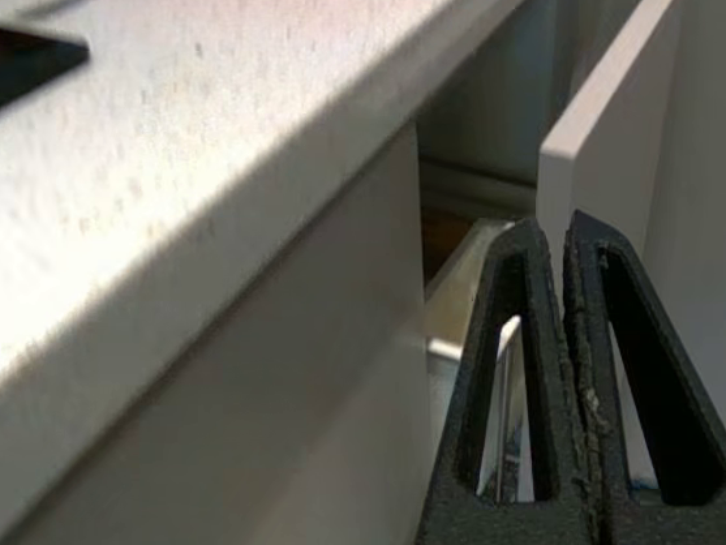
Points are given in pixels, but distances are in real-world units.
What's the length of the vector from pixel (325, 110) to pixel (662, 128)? 50.2 cm
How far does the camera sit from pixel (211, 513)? 36.9 cm
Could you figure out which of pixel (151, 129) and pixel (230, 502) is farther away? pixel (230, 502)
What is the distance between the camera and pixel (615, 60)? 52.2 cm
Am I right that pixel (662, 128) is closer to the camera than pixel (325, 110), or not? no
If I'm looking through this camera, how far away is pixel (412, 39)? 36.6 cm
